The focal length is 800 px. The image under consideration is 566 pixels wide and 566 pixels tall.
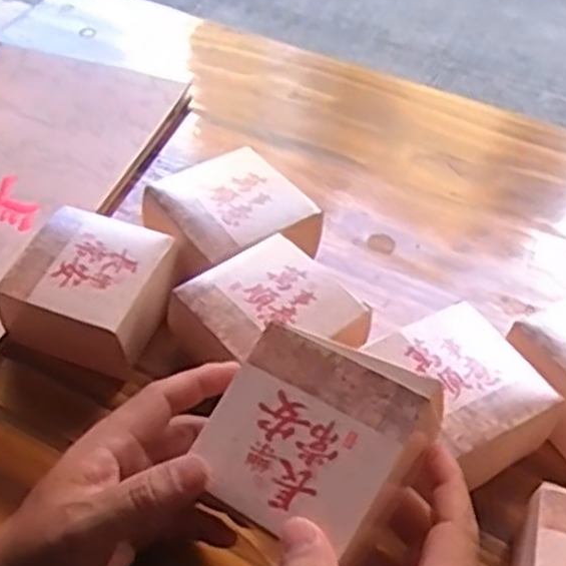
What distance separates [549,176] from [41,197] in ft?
1.306

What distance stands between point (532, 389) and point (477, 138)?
0.305 m

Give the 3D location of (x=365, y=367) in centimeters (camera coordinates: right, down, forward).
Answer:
(3.6, 3.7, 35.2)

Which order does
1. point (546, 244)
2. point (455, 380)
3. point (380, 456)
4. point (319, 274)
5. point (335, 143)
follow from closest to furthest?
point (380, 456) < point (455, 380) < point (319, 274) < point (546, 244) < point (335, 143)

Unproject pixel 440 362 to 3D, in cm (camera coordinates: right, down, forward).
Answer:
(8.8, 4.5, 45.5)

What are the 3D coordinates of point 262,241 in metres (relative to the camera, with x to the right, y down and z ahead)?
(-0.013, -0.025, 0.509)

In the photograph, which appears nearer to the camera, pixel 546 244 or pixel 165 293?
pixel 165 293

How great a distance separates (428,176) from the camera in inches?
25.88

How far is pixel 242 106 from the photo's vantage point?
70.7 centimetres

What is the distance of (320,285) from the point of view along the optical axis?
0.489 meters

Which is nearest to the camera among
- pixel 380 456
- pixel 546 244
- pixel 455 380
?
pixel 380 456

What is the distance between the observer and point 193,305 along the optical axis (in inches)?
18.80

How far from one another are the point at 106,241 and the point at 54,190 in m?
0.132

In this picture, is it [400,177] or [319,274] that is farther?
[400,177]

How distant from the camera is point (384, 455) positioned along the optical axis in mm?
332

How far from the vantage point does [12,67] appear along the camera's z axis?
28.85 inches

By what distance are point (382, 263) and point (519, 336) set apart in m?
0.131

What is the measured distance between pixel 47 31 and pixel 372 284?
17.27 inches

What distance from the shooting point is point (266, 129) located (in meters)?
0.688

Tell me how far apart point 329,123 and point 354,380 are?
39.4 centimetres

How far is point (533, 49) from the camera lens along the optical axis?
90.32 inches

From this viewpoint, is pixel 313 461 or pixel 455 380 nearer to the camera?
pixel 313 461

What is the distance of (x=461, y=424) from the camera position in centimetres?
42.7
